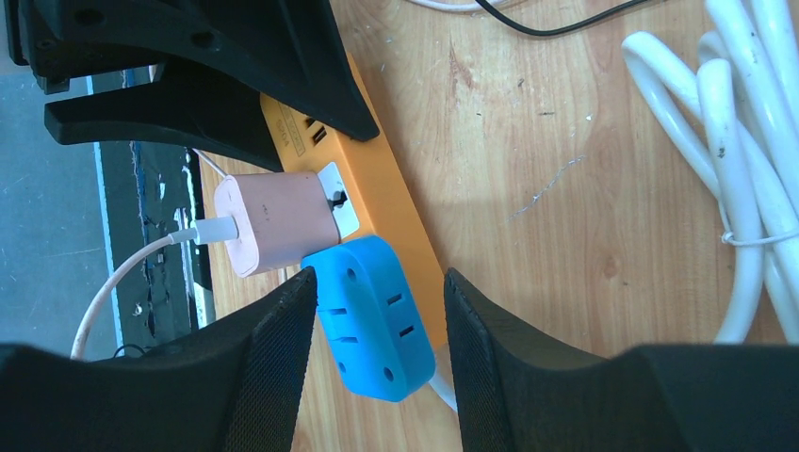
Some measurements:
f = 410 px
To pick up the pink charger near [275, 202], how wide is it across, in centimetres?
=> 4.1 centimetres.
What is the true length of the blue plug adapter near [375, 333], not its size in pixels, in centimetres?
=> 6.5 centimetres.
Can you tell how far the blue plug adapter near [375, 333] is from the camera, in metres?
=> 0.156 metres.
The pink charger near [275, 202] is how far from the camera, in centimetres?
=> 17.4 centimetres.
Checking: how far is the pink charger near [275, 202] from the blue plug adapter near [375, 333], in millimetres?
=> 70 millimetres.
